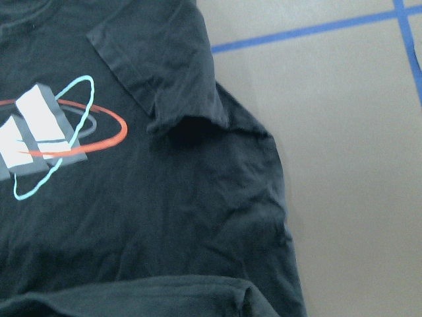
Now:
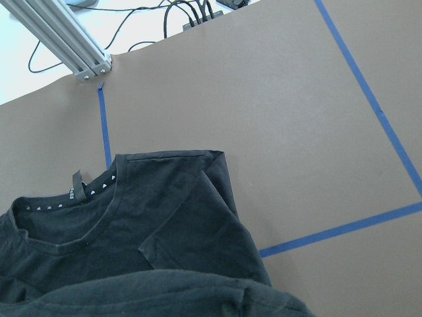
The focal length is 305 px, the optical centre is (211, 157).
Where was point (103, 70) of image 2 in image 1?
out of view
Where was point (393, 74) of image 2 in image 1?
out of view
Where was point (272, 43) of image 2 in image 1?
out of view
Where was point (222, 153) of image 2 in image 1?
out of view
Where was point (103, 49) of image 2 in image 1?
out of view
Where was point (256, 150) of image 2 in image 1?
out of view
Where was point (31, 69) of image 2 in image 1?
out of view
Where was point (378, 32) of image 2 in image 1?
out of view
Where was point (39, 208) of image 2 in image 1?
out of view
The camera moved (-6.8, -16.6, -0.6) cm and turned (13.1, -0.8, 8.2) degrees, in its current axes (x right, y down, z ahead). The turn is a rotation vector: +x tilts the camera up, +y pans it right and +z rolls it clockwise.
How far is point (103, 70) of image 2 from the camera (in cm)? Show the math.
Same point in image 1: out of view, so can't triangulate
Depth ≈ 54.6 cm
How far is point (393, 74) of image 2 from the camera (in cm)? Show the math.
Same point in image 1: out of view, so can't triangulate
Depth ≈ 42.7 cm
